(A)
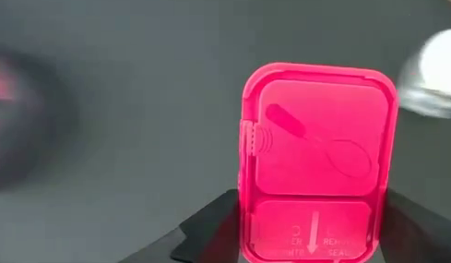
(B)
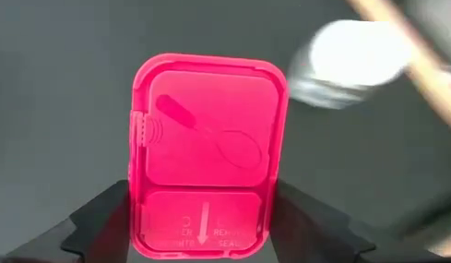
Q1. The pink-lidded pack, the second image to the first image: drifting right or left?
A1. right

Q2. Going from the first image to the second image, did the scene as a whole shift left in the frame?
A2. yes

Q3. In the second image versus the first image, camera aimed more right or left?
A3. right

